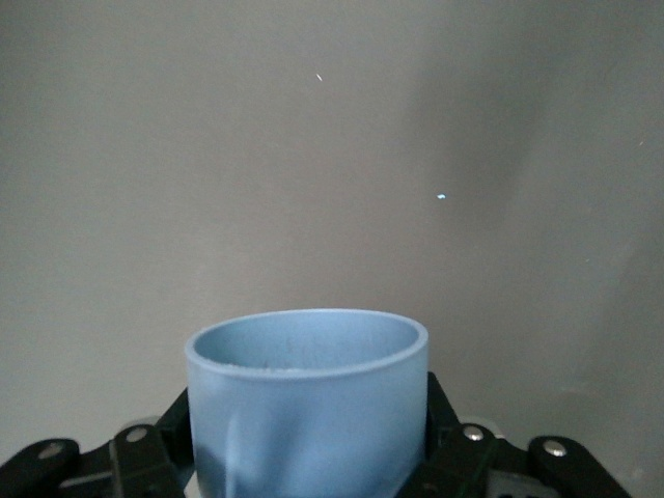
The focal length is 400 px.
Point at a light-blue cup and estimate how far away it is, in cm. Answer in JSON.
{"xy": [307, 398], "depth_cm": 9.6}
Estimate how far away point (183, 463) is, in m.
0.121
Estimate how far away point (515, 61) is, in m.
0.359
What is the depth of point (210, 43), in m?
0.358
